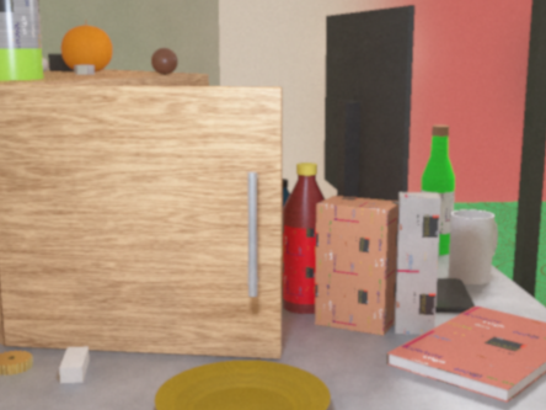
[INFO] depth at the box near (356, 264): 103.4 cm.
[INFO] depth at the gear near (11, 362): 92.3 cm.
[INFO] distance from the phone near (451, 296) to the monitor near (374, 104): 31.6 cm.
[INFO] depth to the monitor near (374, 104): 121.9 cm.
[INFO] estimated 3D distance, the spot at (89, 358) to the box near (356, 264): 35.9 cm.
